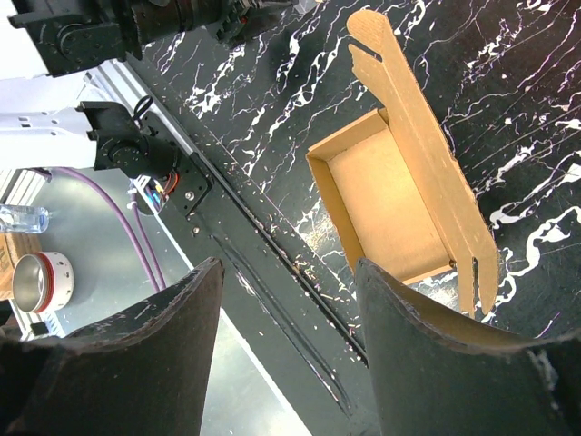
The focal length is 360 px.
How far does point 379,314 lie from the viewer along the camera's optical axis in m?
0.109

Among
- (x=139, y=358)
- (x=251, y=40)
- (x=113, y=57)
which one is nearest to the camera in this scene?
(x=139, y=358)

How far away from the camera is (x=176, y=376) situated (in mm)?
88

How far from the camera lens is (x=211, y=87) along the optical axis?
55.5cm

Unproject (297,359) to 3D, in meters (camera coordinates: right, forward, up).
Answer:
(0.004, 0.460, -0.178)

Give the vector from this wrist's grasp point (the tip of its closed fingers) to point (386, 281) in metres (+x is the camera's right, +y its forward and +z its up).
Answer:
(0.031, -0.036, 0.001)

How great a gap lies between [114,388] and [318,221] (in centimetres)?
40.8

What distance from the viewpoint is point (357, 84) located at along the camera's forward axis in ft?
1.463

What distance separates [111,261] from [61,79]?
0.376 meters

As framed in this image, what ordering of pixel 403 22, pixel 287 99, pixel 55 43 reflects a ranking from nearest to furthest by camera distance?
pixel 55 43 < pixel 403 22 < pixel 287 99

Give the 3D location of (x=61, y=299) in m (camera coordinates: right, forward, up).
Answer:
(-0.441, 0.666, -0.146)

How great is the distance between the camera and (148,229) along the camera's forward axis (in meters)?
0.599

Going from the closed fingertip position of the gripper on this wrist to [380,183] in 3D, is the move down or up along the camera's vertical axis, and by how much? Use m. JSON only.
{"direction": "up", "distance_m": 0.064}

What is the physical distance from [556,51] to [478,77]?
0.229 ft

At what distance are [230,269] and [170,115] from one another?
0.284 m

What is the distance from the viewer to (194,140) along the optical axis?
1.856 ft

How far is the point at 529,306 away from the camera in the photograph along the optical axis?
351 mm

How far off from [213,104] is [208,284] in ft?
1.593

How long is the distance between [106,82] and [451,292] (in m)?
0.696

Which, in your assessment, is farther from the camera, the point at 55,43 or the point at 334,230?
the point at 334,230

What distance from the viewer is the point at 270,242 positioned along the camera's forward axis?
1.623ft

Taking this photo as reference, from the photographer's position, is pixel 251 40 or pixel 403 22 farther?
pixel 251 40

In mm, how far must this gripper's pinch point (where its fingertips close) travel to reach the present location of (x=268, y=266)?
345

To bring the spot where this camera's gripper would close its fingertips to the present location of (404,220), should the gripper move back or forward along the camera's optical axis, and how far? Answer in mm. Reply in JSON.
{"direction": "forward", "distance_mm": 260}

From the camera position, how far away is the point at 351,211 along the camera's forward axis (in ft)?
1.437

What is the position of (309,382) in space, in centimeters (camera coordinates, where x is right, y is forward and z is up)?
(1.9, 45.1, -20.5)

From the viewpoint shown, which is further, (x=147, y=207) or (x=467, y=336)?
(x=147, y=207)
